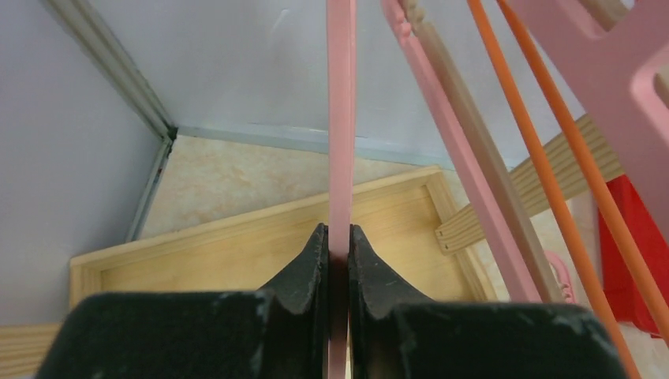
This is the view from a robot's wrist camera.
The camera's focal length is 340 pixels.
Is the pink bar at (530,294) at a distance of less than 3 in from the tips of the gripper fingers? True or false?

false

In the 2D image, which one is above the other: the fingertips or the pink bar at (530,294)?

the fingertips

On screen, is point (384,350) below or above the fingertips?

below

